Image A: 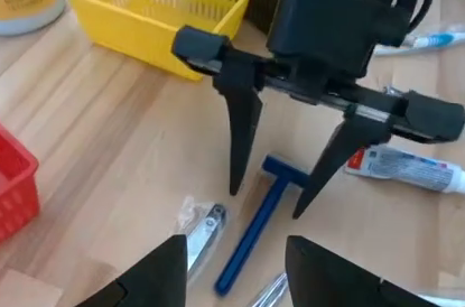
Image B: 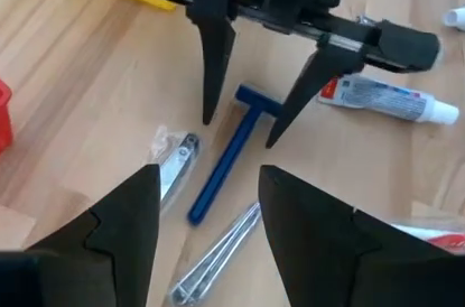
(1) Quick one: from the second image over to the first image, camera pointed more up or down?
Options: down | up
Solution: up
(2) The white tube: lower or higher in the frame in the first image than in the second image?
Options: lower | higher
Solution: lower
